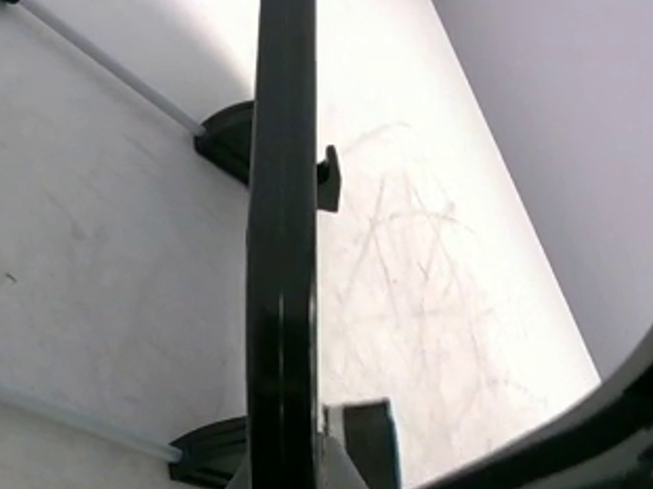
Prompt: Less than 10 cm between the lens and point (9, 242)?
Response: No.

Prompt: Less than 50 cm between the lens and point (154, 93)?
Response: Yes.

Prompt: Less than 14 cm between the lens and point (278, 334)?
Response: Yes.

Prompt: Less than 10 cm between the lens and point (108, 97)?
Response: No.

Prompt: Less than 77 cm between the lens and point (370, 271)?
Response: Yes.

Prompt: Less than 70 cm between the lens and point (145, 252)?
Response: Yes.

